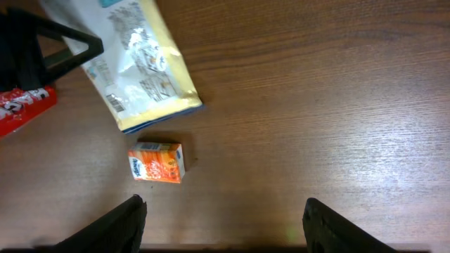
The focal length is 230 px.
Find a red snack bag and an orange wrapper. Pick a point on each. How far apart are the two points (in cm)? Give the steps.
Red snack bag: pixel (24, 105), depth ≈ 28.8 cm
Orange wrapper: pixel (157, 164), depth ≈ 31.4 cm
Gap in the image plane ≈ 18.1 cm
Depth gap = 31.4 - 28.8 = 2.6 cm
Distance = √(gap in the image plane² + depth gap²) = √(18.1² + 2.6²) = 18.3 cm
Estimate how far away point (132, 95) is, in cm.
29.3
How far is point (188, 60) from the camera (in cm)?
27.5
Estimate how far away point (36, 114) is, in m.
0.306
